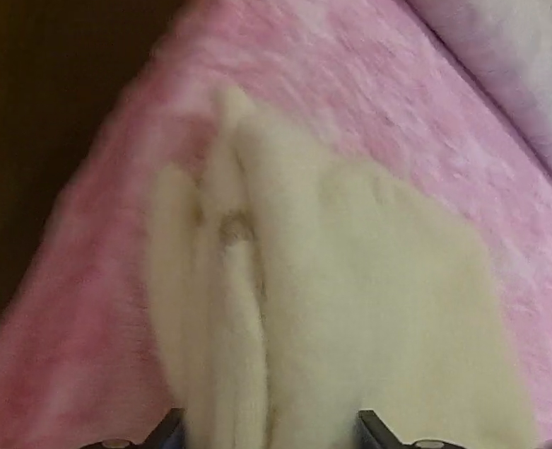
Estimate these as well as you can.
estimated depth of the spot at x=490, y=72: 0.64 m
estimated depth of the spot at x=116, y=10: 1.14 m
estimated depth of the spot at x=529, y=39: 0.60 m
estimated depth of the spot at x=503, y=189: 0.55 m
estimated depth of the spot at x=535, y=135: 0.70 m
estimated depth of the spot at x=548, y=310: 0.51 m
depth reading for the spot at x=11, y=10: 0.95 m
d(the spot at x=116, y=10, the spot at x=535, y=135): 0.94 m
